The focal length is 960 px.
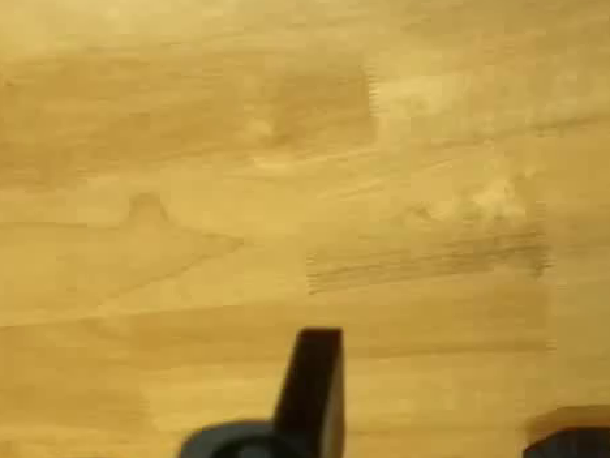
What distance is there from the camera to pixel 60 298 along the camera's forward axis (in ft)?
1.915

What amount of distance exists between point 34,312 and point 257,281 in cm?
14.0

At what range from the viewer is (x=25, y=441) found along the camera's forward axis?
2.037 feet

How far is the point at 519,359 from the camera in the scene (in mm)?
531

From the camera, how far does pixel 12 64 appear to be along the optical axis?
0.546 m

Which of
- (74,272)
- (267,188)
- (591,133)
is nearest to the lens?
(591,133)

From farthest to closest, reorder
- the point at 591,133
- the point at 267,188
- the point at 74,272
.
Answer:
the point at 74,272
the point at 267,188
the point at 591,133

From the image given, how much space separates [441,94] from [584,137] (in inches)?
3.07

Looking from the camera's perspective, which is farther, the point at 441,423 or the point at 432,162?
the point at 441,423

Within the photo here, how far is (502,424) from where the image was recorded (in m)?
0.545

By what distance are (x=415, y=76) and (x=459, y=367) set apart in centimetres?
16.7

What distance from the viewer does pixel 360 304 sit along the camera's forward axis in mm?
542

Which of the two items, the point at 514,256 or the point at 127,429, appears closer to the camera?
the point at 514,256

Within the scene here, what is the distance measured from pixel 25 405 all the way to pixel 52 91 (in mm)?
199

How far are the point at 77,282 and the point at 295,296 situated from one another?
0.130 meters

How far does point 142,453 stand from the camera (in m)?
0.605

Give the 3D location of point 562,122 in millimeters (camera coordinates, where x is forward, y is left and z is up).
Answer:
(487, -134, 56)

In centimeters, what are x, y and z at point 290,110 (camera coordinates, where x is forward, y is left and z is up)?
(51.8, 0.7, 6.3)

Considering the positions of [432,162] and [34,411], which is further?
[34,411]

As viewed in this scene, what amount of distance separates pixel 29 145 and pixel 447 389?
27.4 cm

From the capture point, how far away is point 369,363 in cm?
55.2

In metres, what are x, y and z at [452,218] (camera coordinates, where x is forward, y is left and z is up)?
(0.515, -0.081, 0.006)

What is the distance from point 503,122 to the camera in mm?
494
